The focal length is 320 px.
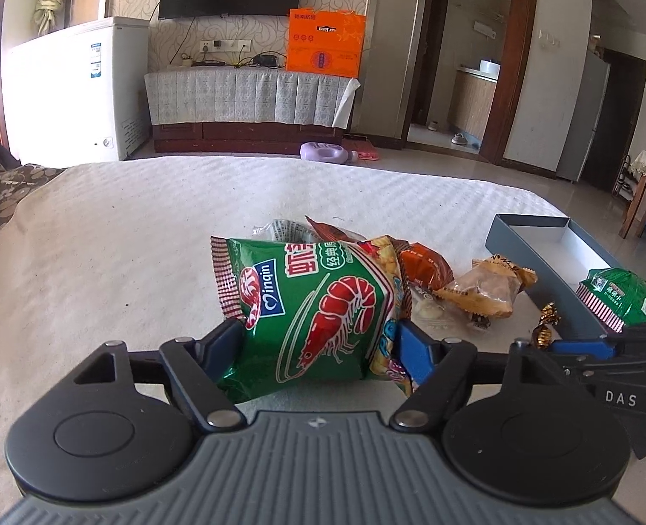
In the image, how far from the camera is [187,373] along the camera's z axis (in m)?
0.08

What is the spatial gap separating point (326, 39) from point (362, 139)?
2.716 ft

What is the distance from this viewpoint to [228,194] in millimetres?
367

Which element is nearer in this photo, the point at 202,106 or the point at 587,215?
the point at 202,106

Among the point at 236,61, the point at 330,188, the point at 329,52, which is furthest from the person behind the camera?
the point at 236,61

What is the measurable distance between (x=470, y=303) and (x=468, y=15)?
407.9 centimetres

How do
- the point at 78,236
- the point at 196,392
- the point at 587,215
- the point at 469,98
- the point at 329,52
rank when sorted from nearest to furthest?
the point at 196,392 < the point at 78,236 < the point at 329,52 < the point at 587,215 < the point at 469,98

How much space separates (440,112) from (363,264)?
3.93 meters

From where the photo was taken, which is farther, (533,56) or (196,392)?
(533,56)

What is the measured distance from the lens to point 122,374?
0.07m

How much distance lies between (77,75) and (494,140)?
318.7 centimetres

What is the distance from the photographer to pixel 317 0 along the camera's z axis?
1.58 metres

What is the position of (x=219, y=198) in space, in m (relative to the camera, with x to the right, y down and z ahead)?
(-0.121, -0.075, 0.357)

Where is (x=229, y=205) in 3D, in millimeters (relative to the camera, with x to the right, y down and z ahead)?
(-106, -64, 347)

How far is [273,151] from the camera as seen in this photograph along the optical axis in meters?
1.82

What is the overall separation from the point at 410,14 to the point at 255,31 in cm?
107.6

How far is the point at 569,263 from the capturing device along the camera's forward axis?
33.3cm

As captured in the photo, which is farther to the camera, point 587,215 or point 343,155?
point 587,215

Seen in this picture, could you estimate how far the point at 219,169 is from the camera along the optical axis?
0.42 m

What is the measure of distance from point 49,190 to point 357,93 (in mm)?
2072

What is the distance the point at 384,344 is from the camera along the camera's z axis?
0.14 metres

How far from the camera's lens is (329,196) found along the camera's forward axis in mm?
393

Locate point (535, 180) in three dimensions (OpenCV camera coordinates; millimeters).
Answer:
(1961, -732, 2392)
